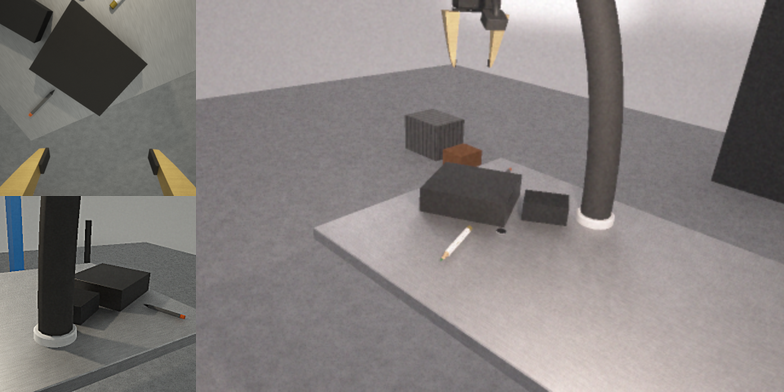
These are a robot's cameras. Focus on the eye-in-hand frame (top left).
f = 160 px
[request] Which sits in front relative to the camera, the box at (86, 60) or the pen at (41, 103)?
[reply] The box is nearer.
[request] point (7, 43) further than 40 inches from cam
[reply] No.
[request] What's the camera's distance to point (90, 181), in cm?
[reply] Close to 193.6 centimetres.
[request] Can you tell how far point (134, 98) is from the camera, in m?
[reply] Looks like 1.460 metres.
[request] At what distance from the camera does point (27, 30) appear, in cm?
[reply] Depth: 35.5 centimetres.
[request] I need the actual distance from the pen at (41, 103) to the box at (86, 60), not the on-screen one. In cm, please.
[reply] They're about 19.9 centimetres apart.
